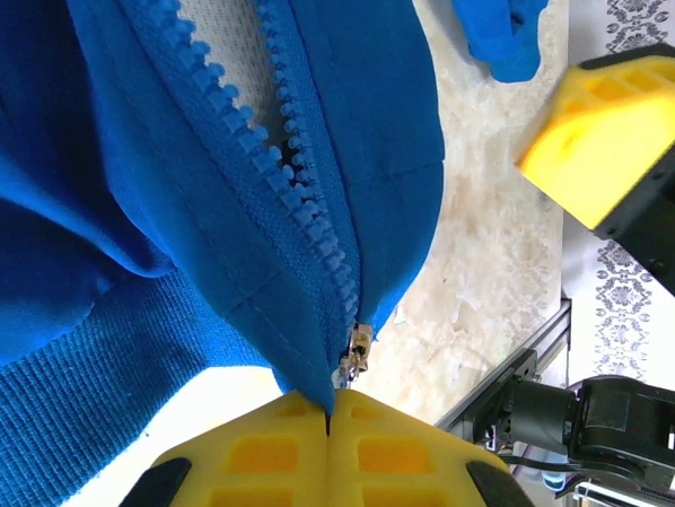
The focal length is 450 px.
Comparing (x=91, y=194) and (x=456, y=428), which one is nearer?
(x=91, y=194)

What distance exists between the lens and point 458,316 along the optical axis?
0.383 metres

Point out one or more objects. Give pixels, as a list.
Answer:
- zipper teeth [292,191]
- metal zipper slider [358,352]

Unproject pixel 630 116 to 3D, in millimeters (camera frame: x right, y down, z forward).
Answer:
(84, -39, 128)

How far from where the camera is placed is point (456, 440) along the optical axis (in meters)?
0.072

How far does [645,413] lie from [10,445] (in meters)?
0.448

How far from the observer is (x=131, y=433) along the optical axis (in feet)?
0.418

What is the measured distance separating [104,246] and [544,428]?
1.441ft

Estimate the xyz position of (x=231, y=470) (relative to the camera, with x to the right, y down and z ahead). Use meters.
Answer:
(-0.016, 0.033, 0.066)

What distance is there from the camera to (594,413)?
0.399 meters

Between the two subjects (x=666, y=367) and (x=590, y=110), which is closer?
(x=590, y=110)

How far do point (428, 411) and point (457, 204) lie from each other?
166mm

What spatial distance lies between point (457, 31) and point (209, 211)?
0.331m

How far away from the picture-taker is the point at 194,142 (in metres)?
0.089

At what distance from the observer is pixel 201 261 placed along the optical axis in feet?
0.287

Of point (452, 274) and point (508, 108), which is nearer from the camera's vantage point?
point (452, 274)

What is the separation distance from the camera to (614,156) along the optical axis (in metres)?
0.140

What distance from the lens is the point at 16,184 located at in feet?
0.325
